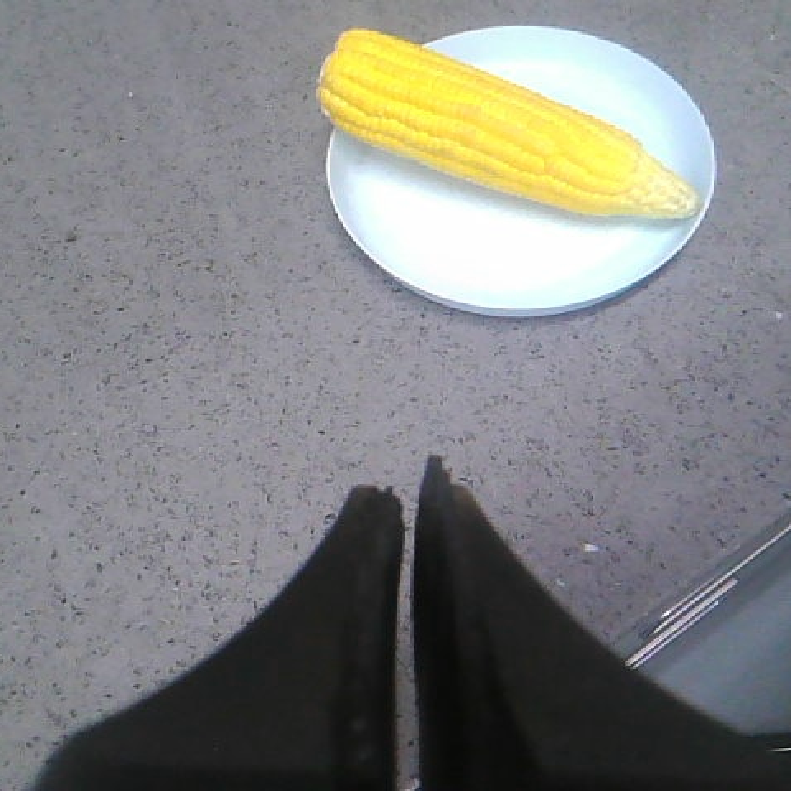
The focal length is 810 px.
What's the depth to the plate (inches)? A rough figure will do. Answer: ~15 inches
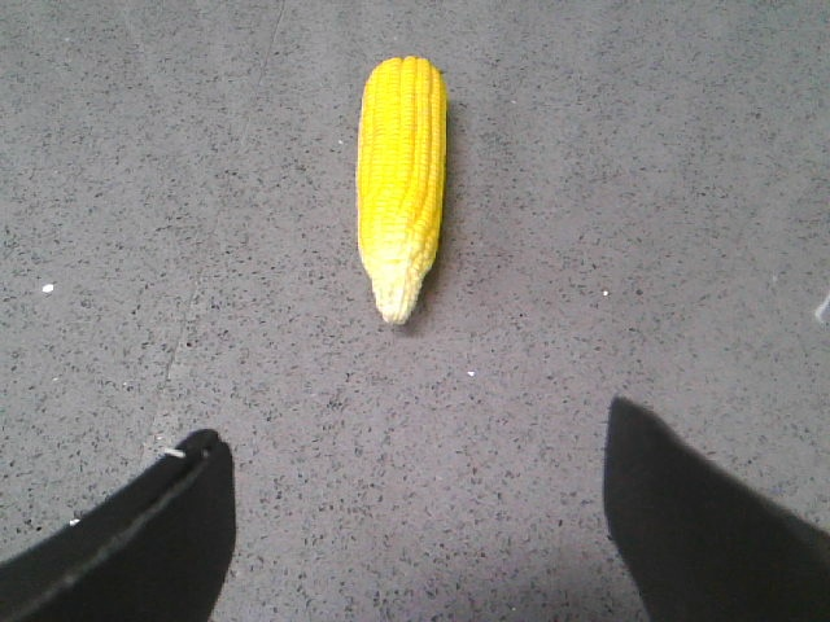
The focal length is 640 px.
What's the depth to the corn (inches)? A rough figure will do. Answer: ~14 inches
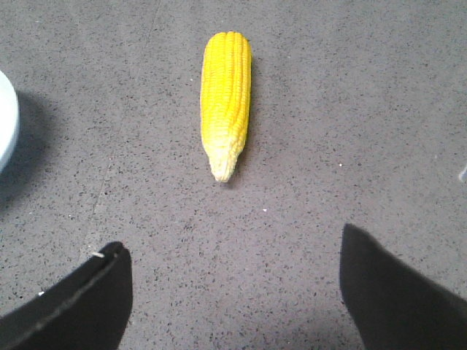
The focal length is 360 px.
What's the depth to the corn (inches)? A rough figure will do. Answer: ~14 inches
